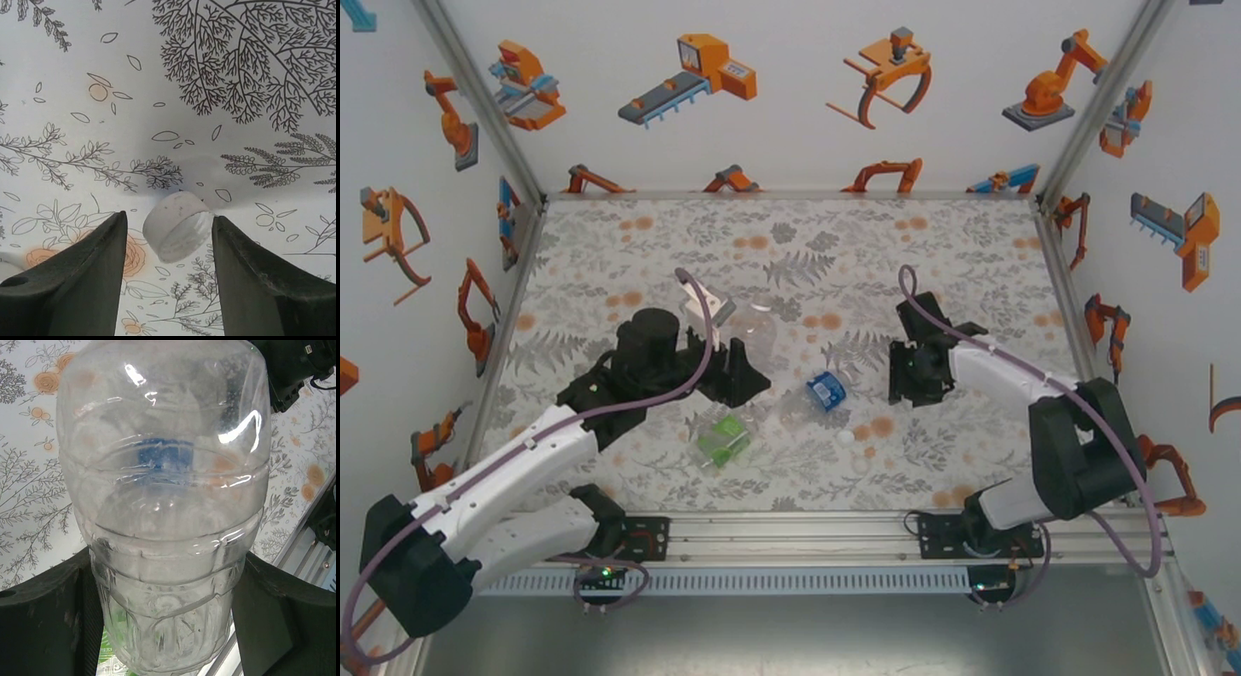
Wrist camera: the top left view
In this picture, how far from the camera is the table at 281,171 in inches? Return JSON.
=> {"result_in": 6}
